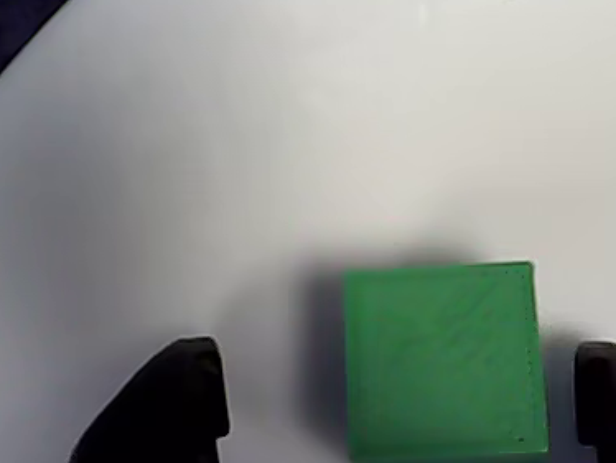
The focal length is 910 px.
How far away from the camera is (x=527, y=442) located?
0.09 meters

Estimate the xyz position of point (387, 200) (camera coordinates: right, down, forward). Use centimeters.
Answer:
(1.1, -0.4, 12.1)

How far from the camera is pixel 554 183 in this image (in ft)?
0.39

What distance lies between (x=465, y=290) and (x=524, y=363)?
0.41 inches

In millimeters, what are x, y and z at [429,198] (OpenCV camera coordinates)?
(16, -4, 121)

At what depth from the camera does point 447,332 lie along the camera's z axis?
9.8cm

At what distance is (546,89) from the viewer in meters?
0.12

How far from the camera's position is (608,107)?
0.12 meters

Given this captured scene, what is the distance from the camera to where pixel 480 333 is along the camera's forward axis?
3.83 inches

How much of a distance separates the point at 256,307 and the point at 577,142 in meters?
0.05

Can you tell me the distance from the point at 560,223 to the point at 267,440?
48 millimetres

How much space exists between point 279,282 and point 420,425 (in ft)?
0.10

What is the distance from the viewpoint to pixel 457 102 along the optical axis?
120 mm

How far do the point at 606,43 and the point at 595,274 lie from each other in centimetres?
3.2

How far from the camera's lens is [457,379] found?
0.315 feet

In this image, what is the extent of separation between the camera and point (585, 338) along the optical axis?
4.37 inches

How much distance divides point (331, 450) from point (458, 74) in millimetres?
52

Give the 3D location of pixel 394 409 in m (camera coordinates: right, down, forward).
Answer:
(0.009, 0.019, 0.096)
